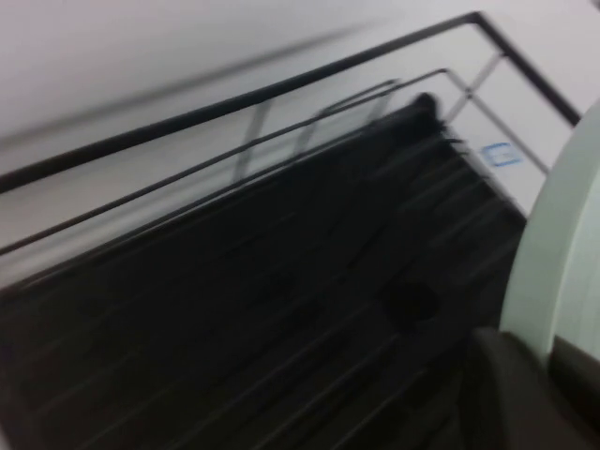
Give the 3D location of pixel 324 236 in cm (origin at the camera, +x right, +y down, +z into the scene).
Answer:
(2.2, 0.3, 44.1)

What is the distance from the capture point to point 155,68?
38.9 centimetres

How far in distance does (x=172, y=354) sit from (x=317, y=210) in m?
0.161

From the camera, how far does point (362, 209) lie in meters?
0.464

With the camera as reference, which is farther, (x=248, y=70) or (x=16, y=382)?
(x=248, y=70)

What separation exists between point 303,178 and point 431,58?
195 millimetres

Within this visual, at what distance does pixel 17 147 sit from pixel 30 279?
0.284ft

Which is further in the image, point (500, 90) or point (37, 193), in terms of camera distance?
point (500, 90)

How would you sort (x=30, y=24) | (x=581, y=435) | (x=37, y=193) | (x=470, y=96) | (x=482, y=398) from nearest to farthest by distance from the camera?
1. (x=581, y=435)
2. (x=482, y=398)
3. (x=30, y=24)
4. (x=37, y=193)
5. (x=470, y=96)

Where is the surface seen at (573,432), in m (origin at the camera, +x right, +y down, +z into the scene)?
(0.036, 0.026, 0.074)

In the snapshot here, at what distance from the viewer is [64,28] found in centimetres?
32.4

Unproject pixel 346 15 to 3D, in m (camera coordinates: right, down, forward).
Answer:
(0.040, -0.173, 0.454)

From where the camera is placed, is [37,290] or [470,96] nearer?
[37,290]

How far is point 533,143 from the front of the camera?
1.817 ft

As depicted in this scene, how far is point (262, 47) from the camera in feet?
1.395

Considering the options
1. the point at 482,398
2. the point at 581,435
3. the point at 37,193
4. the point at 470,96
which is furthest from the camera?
the point at 470,96

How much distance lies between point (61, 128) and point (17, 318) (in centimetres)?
12.7

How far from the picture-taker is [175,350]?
1.205ft

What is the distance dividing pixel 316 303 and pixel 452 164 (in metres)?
0.205

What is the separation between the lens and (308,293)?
0.410 meters

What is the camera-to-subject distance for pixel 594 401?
0.281 feet

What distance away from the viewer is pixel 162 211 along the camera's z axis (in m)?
0.420

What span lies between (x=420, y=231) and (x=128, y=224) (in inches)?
9.09
